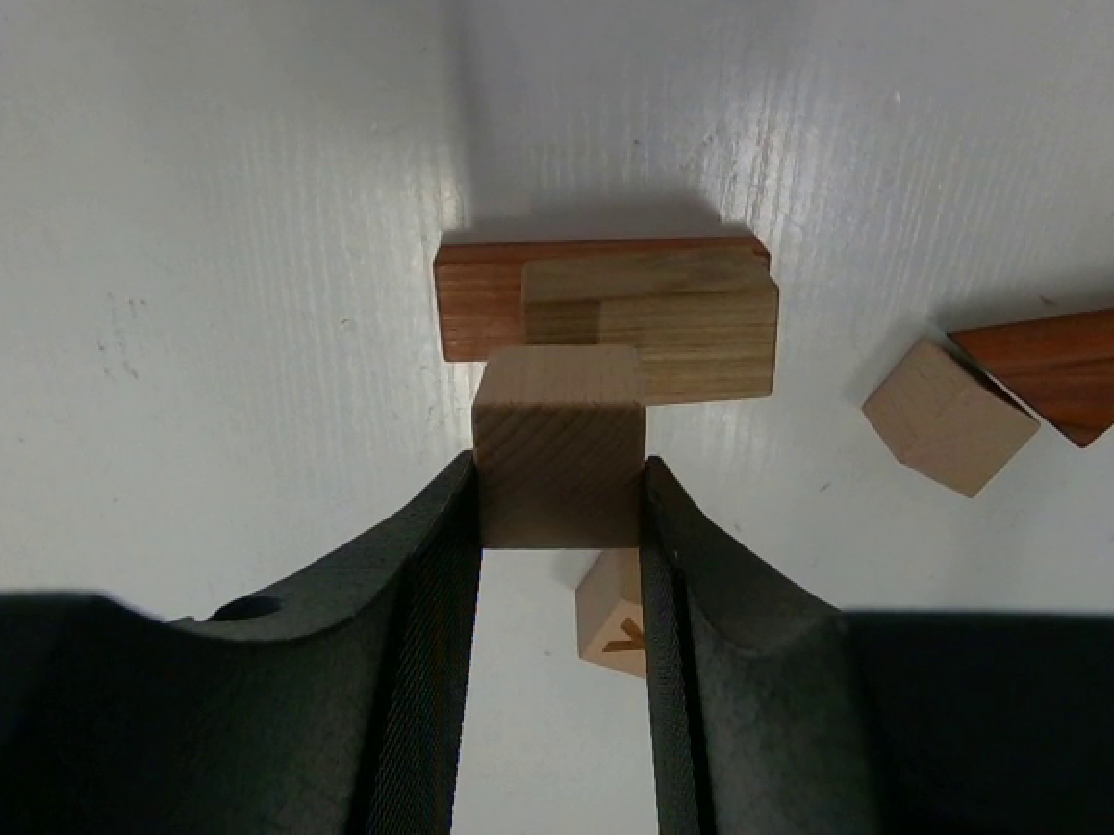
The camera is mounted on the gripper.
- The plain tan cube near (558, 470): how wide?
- 3.1 centimetres
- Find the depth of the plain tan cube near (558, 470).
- 13.7 centimetres
